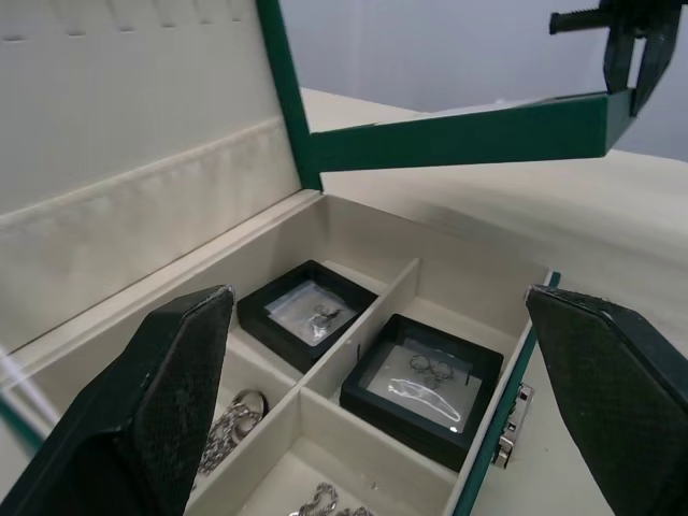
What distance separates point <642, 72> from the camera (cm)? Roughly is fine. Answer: 25 cm
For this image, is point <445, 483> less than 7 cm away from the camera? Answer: no
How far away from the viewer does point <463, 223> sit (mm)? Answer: 398 mm
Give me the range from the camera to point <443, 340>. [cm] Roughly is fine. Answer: 25 cm
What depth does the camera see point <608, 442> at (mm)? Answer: 71 mm
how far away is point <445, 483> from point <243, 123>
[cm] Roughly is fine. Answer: 24 cm
